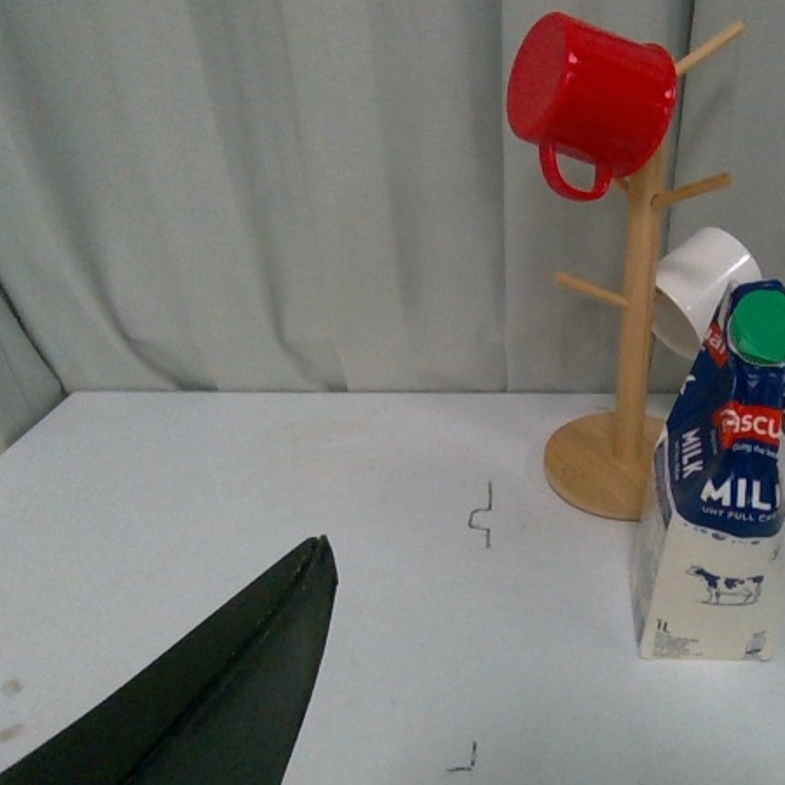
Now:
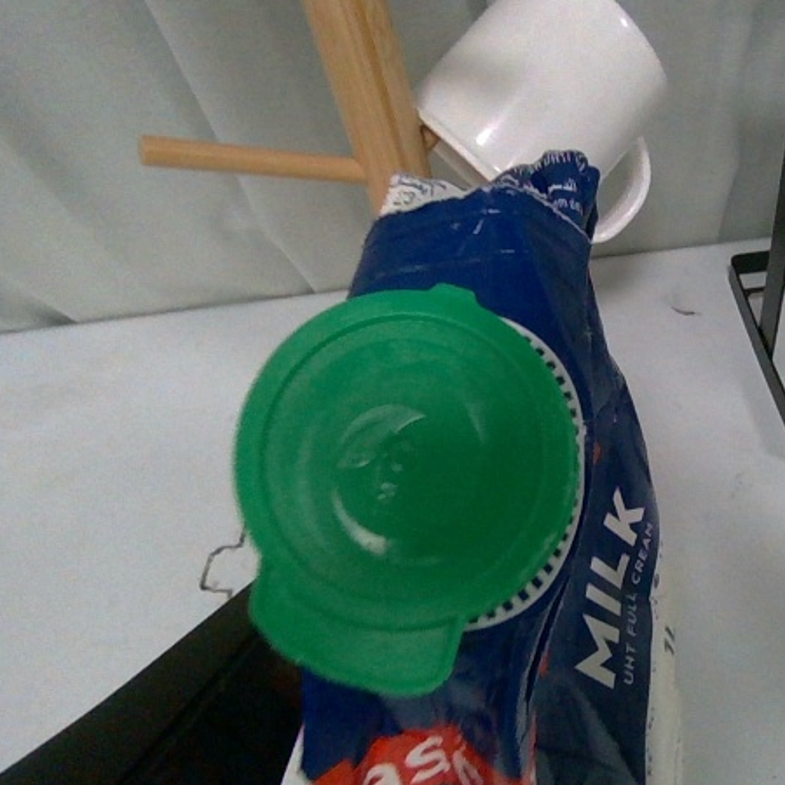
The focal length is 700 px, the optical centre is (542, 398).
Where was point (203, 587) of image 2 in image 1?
[470, 526]
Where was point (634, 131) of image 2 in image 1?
hidden
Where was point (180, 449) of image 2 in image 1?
[439, 461]
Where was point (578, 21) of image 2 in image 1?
[729, 255]
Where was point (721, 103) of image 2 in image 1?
hidden
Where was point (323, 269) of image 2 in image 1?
[524, 376]
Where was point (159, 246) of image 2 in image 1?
[438, 346]
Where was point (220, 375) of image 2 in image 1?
[456, 428]
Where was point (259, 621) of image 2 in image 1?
on the gripper
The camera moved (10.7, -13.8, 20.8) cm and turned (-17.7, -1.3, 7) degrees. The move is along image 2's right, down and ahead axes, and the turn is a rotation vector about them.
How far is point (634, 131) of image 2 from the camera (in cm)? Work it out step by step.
In image 1: hidden, so can't triangulate
Depth by eye ~ 24.0 cm
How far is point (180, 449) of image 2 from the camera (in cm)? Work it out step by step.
In image 1: (439, 461)
Lens distortion: small
Corrected for the turn = (439, 461) rotated by (17.7, 1.3, -7) degrees = (449, 254)
Shift in x = 449 - 180 = 269 px
Pixels from centre = 449 - 542 = -93 px
Depth = (focal length * move right - pixels from centre * move ahead) / shift = (700 * 10.7 - (-93) * 20.8) / 269 = (7490 - (-1934.4)) / 269 = 9424.4 / 269 = 35.0 cm
